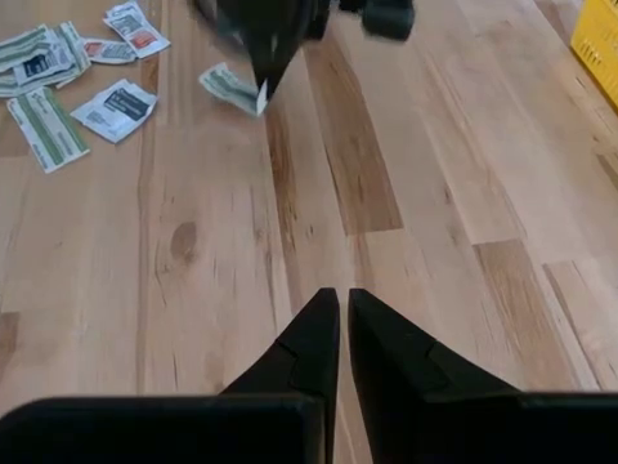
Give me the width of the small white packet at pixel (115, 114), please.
5.5 cm.
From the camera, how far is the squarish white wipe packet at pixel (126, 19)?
39.4 cm.
